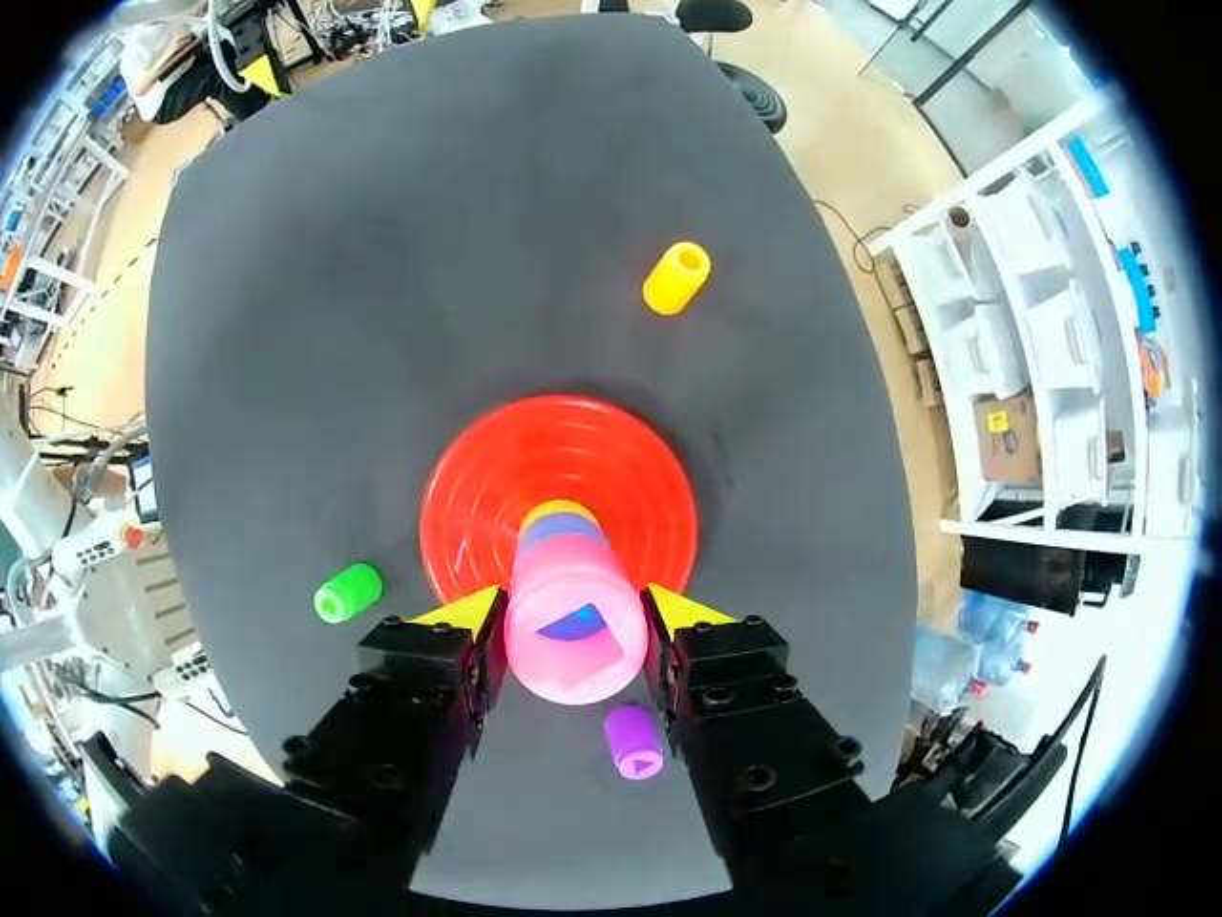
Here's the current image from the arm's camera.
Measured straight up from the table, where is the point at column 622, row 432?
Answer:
It's 22 mm up.
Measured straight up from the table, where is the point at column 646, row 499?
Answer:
It's 23 mm up.
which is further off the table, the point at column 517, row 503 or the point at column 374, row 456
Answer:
The point at column 517, row 503 is higher.
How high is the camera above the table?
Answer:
It's 251 mm up.
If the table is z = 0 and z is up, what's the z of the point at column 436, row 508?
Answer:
It's 23 mm up.
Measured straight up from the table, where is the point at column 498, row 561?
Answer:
Its height is 24 mm.
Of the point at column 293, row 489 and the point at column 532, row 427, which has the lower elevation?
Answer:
The point at column 293, row 489 is lower.
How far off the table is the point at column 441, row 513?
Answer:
Its height is 23 mm.
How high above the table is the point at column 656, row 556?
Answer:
Its height is 23 mm.
